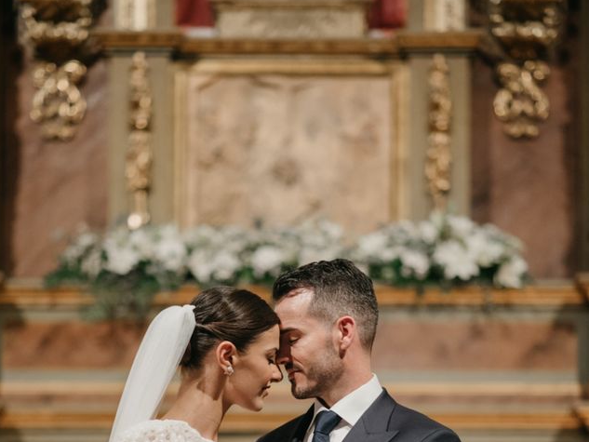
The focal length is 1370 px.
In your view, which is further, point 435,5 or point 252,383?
point 435,5

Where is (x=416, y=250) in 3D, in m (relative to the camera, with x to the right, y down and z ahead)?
(0.76, 0.18, 8.50)

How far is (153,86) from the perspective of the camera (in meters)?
9.59

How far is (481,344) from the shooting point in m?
8.47

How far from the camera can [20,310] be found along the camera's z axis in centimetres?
873

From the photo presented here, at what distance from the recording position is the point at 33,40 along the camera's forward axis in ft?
31.9

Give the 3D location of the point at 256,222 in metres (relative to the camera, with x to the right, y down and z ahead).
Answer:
(-0.26, 0.01, 9.16)

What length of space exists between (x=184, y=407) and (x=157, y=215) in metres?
5.16

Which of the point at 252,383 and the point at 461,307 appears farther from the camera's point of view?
the point at 461,307

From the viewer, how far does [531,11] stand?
9.62m

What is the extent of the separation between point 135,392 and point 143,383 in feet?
0.13

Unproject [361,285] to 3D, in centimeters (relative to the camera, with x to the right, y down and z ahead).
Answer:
(22, 21, 450)

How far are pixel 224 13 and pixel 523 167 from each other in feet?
7.81

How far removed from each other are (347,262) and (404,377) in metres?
3.98

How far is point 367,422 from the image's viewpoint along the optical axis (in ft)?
14.4

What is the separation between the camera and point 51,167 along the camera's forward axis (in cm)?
974

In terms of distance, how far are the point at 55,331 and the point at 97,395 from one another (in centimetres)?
49

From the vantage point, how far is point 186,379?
447cm

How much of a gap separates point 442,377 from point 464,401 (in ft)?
0.66

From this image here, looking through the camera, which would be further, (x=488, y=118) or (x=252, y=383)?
(x=488, y=118)

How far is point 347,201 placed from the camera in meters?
9.57
